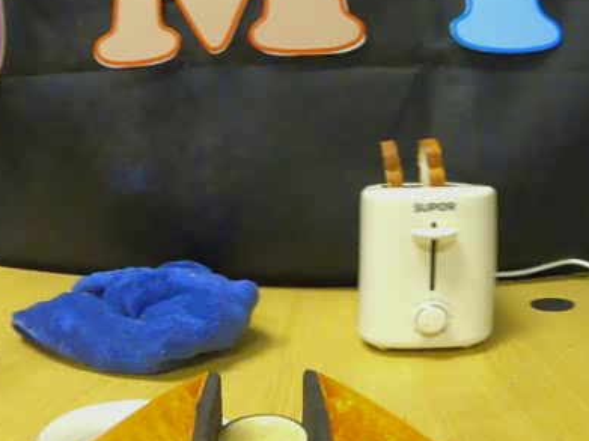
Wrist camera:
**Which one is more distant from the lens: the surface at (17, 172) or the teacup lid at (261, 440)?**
It's the surface at (17, 172).

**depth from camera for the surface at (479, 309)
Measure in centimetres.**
Its depth is about 43.9 cm.

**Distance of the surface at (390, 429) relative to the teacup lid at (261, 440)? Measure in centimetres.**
approx 3.4 cm

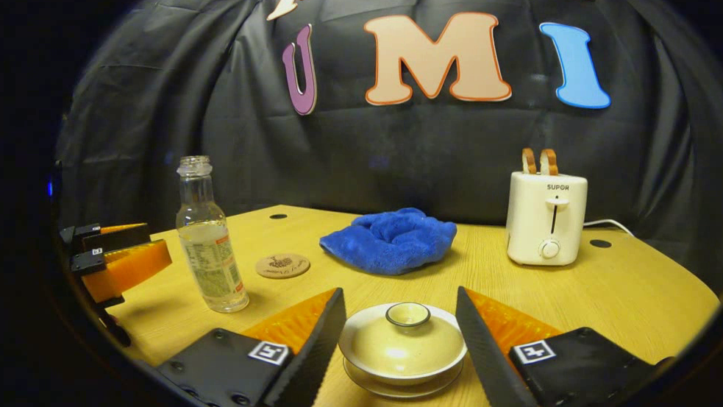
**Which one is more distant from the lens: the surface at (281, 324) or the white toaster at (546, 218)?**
It's the white toaster at (546, 218).

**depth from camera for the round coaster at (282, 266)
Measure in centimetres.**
Its depth is about 37.5 cm.

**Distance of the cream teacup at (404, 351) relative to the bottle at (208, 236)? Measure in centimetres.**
approx 21.6 cm

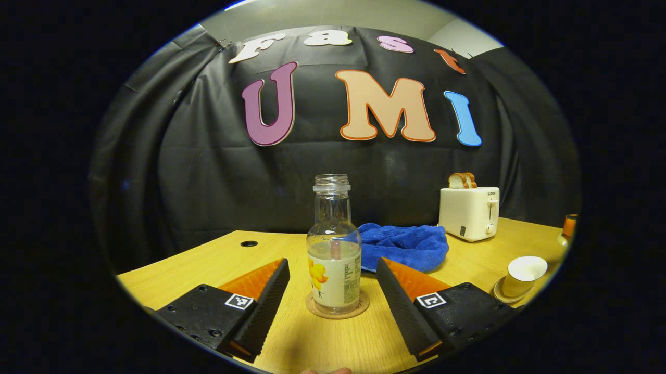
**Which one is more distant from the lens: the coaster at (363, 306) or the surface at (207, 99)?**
It's the surface at (207, 99).

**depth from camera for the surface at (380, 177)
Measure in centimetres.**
Its depth is about 50.7 cm.

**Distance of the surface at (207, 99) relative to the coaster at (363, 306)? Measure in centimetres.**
approx 87.8 cm

